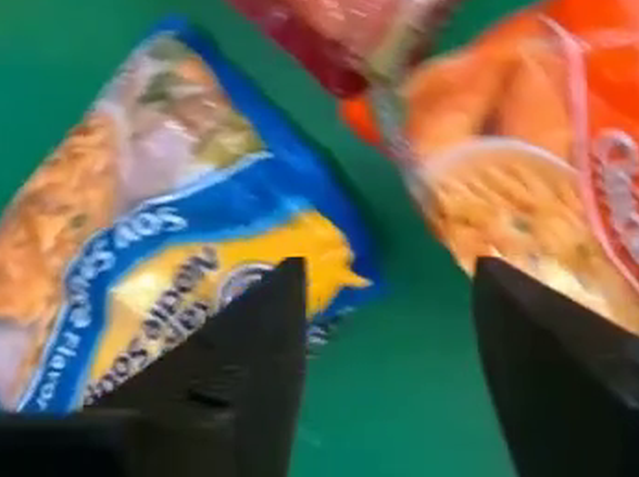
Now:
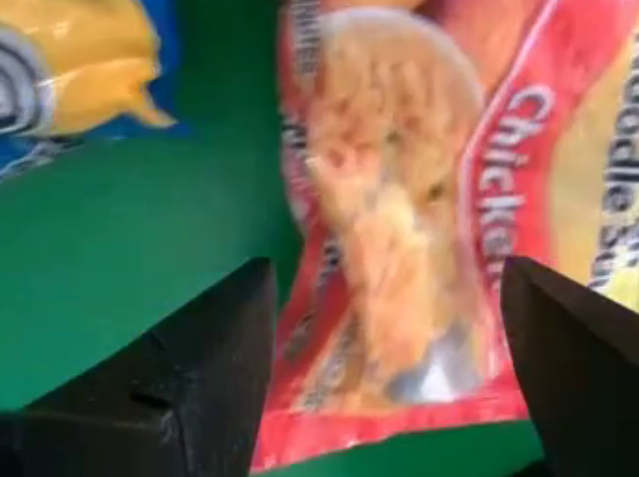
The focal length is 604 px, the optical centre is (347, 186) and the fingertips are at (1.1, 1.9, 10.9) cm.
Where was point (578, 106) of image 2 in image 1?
out of view
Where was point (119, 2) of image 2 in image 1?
[311, 222]
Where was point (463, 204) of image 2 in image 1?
[612, 251]
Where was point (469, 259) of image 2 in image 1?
out of view
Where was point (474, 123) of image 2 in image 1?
[577, 187]
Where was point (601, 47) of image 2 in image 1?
out of view
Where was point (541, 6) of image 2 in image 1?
[567, 81]
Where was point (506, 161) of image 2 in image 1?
[629, 203]
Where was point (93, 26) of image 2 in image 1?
[303, 241]
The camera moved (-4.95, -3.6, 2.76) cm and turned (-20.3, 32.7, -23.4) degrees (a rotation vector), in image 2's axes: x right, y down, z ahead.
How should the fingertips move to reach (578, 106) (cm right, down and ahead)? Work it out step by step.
In image 1: out of view, so can't triangulate
Estimated depth ≈ 12.8 cm
Right of the camera = (x - centre x) × depth / focal length = (578 - 347) × 12.8 / 604 = 4.9 cm
Down from the camera = (y - centre y) × depth / focal length = (106 - 186) × 12.8 / 604 = -1.7 cm
Offset = (right, down, depth) - fingertips = (4.9, -1.7, 12.8) - (1.1, 1.9, 10.9) = (3.8, -3.6, 1.9) cm
If I closed now, would that point be between the fingertips? no
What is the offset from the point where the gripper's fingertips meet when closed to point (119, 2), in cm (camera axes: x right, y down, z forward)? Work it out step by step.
In image 1: (311, 222)
Lens distortion: small
Corrected for the turn = (311, 222) rotated by (20.3, -32.7, 23.4) degrees = (-63, -126)
Parallax in x = -63 - 119 = -182 px
Pixels from centre = -63 - 347 = -410 px
Depth = (focal length × move right - pixels from centre × move ahead) / parallax = (604 × (-4.95) - (-410) × 2.76) / (-182) = (-2989.8 - (-1131.6)) / (-182) = -1858.2 / (-182) = 10.2 cm
Right of the camera = (x - centre x) × depth / focal length = (119 - 347) × 10.2 / 604 = -3.9 cm
Down from the camera = (y - centre y) × depth / focal length = (2 - 186) × 10.2 / 604 = -3.1 cm
Offset = (right, down, depth) - fingertips = (-3.9, -3.1, 10.2) - (1.1, 1.9, 10.9) = (-5.0, -5.0, -0.7) cm
If I closed now, would that point be between the fingertips? no
